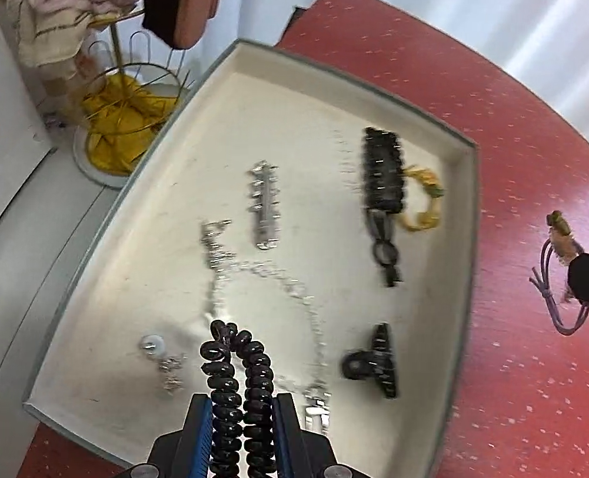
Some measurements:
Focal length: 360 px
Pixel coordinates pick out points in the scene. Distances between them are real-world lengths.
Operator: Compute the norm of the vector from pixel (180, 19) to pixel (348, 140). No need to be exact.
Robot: 42 cm.
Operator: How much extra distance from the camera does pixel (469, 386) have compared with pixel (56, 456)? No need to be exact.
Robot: 8 cm.
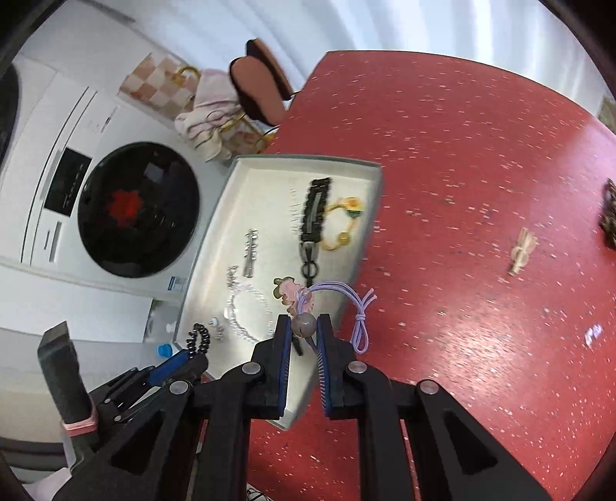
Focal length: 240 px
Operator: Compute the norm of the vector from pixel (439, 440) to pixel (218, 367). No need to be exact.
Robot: 30 cm.
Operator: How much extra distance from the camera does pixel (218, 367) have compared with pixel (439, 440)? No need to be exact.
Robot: 25 cm.
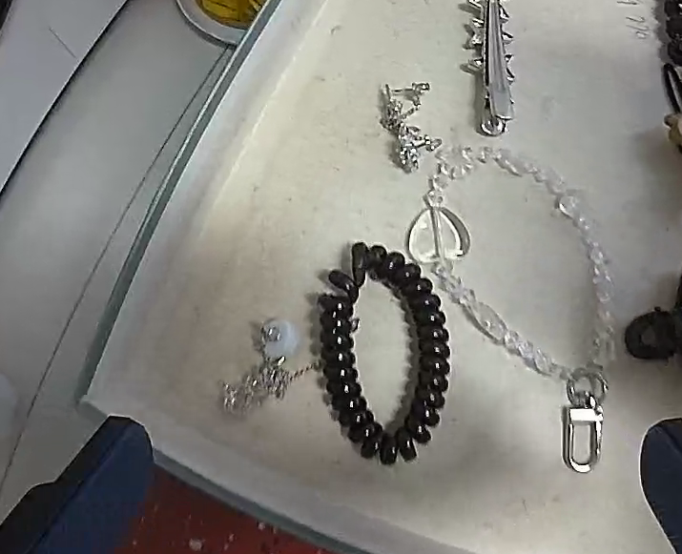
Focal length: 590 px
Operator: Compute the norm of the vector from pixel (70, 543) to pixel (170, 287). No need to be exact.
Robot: 11 cm.
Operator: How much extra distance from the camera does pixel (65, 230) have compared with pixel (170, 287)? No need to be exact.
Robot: 63 cm.
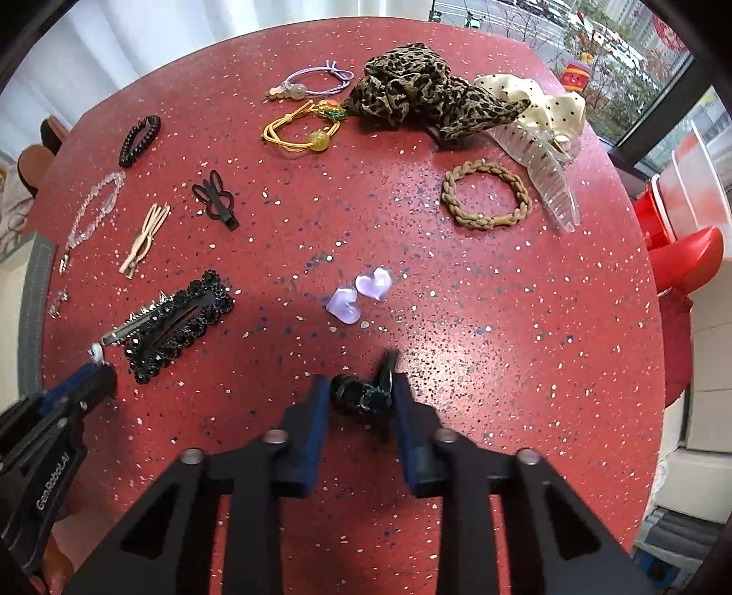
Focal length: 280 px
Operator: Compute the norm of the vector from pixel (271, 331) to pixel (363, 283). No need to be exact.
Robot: 5 cm.
